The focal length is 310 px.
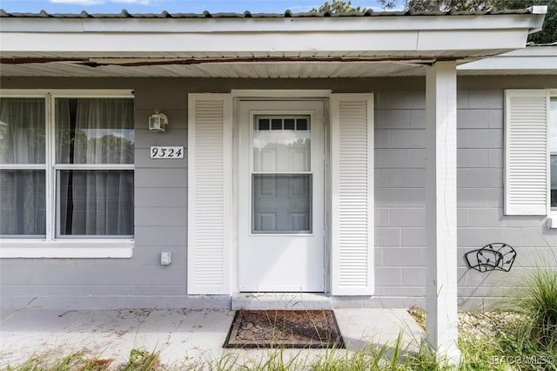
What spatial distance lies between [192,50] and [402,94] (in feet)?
7.17

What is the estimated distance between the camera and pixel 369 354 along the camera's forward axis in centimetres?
238

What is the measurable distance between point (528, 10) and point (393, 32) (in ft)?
2.86

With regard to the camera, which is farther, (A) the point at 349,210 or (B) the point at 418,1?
(B) the point at 418,1

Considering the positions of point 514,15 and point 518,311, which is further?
point 518,311

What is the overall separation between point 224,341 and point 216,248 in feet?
3.10

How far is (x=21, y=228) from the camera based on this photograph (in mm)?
3344

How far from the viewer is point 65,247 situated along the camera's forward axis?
10.6 ft

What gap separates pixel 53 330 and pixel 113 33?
2.61m

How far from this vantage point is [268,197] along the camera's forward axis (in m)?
3.45

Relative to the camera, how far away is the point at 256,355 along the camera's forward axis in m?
2.41

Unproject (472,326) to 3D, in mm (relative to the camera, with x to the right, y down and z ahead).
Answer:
(1863, 1352, 3004)

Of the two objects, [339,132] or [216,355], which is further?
[339,132]

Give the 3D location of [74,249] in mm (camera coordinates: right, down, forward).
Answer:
(-2114, 663, 3234)

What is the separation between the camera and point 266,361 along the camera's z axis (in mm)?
2244

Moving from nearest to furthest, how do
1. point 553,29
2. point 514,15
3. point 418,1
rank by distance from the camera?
1. point 514,15
2. point 553,29
3. point 418,1

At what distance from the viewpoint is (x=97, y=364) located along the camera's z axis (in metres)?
2.30

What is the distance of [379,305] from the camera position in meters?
3.27

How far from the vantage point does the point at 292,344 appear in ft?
8.31

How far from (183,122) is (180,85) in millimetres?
383

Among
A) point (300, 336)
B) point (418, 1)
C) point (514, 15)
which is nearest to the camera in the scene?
point (514, 15)

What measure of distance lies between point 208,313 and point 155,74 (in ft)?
7.99

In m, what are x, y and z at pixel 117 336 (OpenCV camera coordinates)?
(-1.40, 1.31, 2.71)
